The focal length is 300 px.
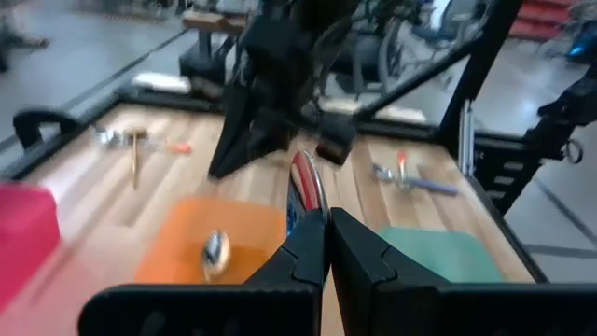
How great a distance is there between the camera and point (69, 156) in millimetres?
489

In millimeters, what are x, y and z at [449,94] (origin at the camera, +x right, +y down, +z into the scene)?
(338, -173, 682)

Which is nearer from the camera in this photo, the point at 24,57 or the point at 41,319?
the point at 41,319

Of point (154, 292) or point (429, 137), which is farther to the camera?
point (429, 137)

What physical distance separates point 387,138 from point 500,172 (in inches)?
11.28

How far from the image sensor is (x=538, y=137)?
2.239 feet

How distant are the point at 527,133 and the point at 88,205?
0.893m

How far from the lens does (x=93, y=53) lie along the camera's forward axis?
322.9 cm

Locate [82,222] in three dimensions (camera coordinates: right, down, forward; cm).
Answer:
(-28.1, 6.7, 38.6)

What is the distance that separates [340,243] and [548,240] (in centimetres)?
210.9

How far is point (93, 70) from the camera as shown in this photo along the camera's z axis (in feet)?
9.449

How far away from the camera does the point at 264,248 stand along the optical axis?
1.273 feet

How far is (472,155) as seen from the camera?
24.20 inches

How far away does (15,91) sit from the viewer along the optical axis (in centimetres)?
238.2

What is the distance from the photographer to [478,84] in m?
0.601

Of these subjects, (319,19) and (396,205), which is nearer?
(319,19)

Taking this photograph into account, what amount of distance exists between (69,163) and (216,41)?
1.394 meters
